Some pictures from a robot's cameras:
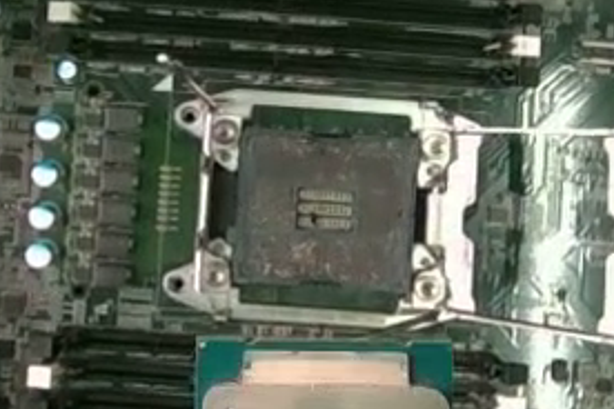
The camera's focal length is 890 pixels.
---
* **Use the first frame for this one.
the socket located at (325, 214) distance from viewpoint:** 292 mm
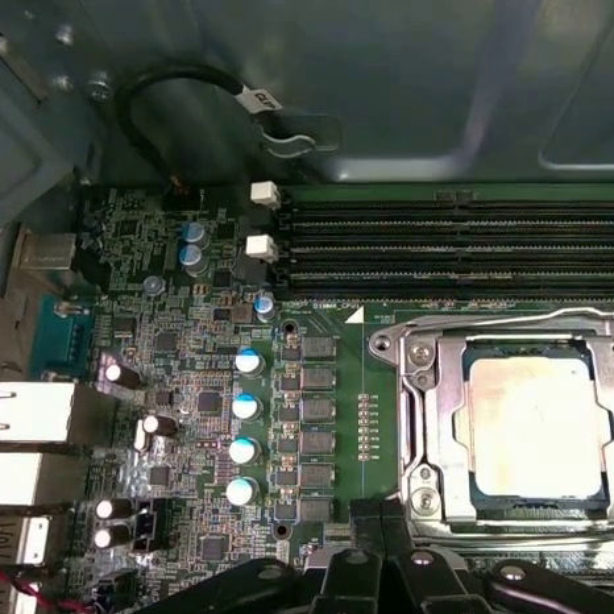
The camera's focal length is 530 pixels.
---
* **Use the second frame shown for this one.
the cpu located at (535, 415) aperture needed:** 48 mm
